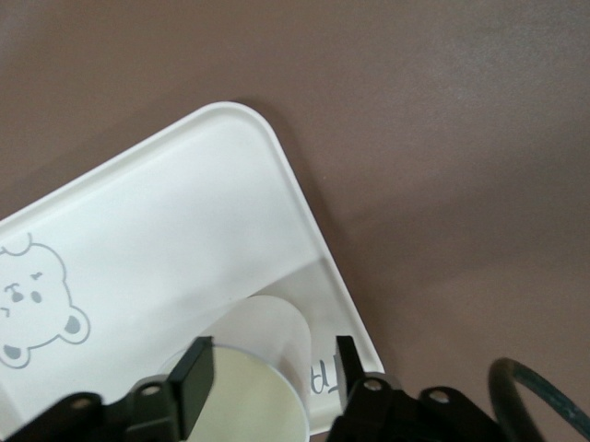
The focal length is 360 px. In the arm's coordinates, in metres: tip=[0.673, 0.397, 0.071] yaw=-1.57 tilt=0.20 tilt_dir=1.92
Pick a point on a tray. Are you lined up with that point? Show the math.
Tray: pixel (123, 262)
Spot straight below the gripper: (273, 352)
Offset right in the image: about -0.121 m
Offset up in the image: about 0.018 m
Image right, in the arm's axes = (cos(yaw), sin(yaw)) = (cos(-1.57), sin(-1.57)) = (0.001, -1.000)
Image up, in the arm's axes = (-sin(yaw), cos(yaw)) = (1.000, 0.001)
Move = offset right * image right + offset up * image up = -0.121 * (0.001, -1.000) + 0.018 * (1.000, 0.001) = (0.018, 0.121) m
Goal = tip + move = (0.673, 0.397) + (0.018, 0.121) = (0.691, 0.518) m
Length of the move = sqrt(0.018^2 + 0.121^2) = 0.122 m
Lined up (within 0.02 m)? 0.122 >= 0.02, so no
